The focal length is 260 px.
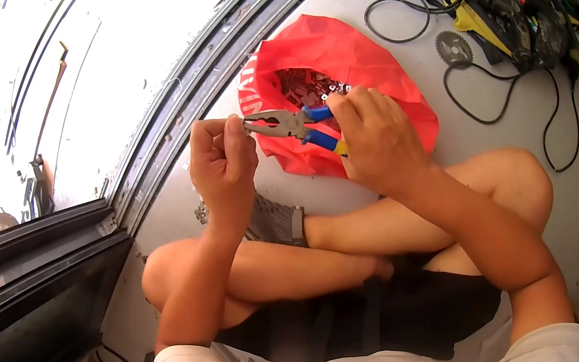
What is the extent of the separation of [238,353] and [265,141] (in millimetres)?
650

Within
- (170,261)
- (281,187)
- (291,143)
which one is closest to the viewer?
(170,261)

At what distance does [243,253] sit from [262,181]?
19.4 centimetres

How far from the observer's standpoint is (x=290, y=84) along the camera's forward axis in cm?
52.6

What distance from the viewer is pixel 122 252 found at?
2.167ft

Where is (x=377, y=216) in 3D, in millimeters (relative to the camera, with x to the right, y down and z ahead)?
(148, 57, 409)

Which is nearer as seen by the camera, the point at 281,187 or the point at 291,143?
the point at 291,143

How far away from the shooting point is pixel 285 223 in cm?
47.9

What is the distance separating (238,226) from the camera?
28.5cm

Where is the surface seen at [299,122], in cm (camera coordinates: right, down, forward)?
(1.1, -6.4, 27.4)

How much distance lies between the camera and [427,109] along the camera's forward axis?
0.40 metres

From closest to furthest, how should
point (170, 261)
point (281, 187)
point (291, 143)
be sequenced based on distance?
point (170, 261), point (291, 143), point (281, 187)

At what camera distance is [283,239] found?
48.1 centimetres

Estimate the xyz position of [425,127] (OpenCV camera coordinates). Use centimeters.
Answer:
(24.5, -10.3, 40.7)

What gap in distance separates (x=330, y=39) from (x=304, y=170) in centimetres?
26.5

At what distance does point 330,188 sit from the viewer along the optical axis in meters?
0.56

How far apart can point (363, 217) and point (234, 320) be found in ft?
0.92

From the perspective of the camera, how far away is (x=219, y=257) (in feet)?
0.94

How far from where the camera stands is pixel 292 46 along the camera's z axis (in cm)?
43.1

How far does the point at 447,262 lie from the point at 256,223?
351 millimetres

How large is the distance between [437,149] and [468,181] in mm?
219

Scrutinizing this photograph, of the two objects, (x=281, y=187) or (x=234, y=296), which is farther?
(x=281, y=187)

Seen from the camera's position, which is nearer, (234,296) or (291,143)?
(234,296)
